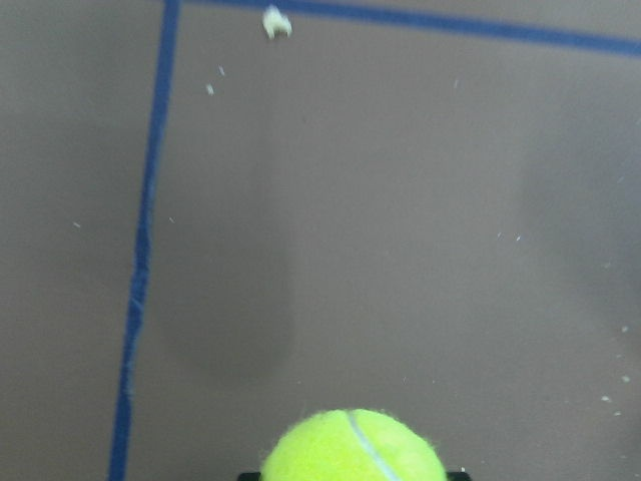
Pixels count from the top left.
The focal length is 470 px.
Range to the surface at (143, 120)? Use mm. ~274 mm
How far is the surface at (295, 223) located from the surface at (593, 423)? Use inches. ~8.2 in
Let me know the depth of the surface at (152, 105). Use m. ~0.274 m
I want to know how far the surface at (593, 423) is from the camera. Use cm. ~27.0 cm
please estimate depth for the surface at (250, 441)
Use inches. ~10.6 in
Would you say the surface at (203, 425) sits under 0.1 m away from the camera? no
